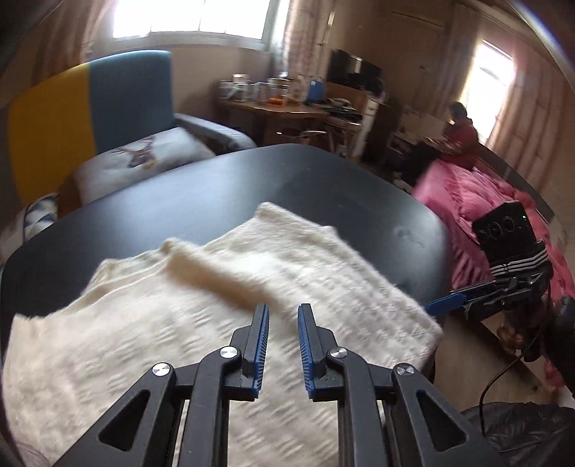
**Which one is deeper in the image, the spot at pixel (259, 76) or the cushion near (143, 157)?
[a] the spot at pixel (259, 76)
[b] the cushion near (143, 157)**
a

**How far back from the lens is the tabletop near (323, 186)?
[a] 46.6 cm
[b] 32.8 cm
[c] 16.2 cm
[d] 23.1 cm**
a

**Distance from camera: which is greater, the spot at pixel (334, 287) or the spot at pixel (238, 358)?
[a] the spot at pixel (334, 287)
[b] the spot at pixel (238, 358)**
a

